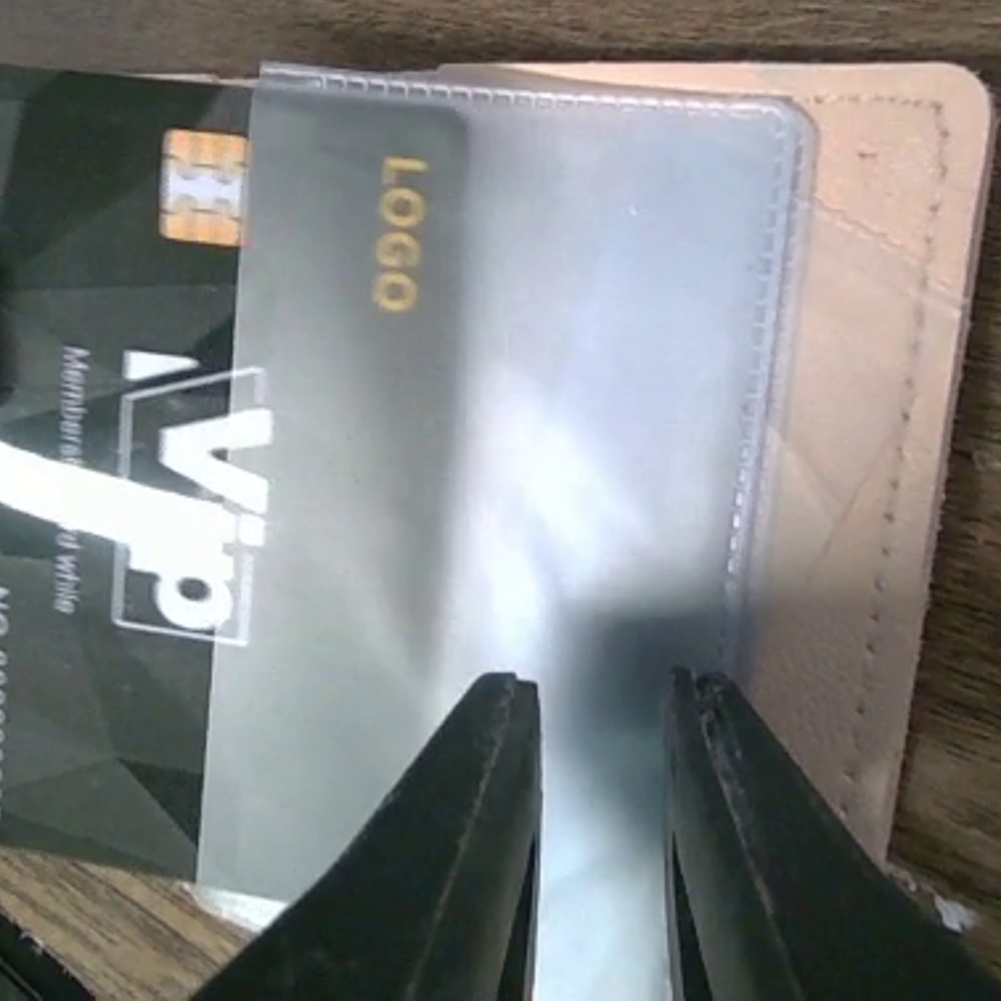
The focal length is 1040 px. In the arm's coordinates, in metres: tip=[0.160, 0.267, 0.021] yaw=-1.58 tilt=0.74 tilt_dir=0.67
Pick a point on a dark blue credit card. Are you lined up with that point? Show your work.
Dark blue credit card: at (91, 525)
Spot straight below the gripper: (625, 729)
Gap right in the picture ≈ -0.054 m
Gap up in the picture ≈ 0.019 m
Picture right, in the arm's axes = (cos(yaw), sin(yaw)) = (cos(-1.58), sin(-1.58)) = (-0.009, -1.000)
Picture up, in the arm's axes = (-sin(yaw), cos(yaw)) = (1.000, -0.009)
Move = gap right × picture right + gap up × picture up = -0.054 × (-0.009, -1.000) + 0.019 × (1.000, -0.009) = (0.019, 0.054) m
Goal = tip + move = (0.160, 0.267) + (0.019, 0.054) = (0.179, 0.321) m
Length of the move = √(0.019² + 0.054²) = 0.057 m
Lined up (within 0.02 m)? 0.057 ≥ 0.02, so no
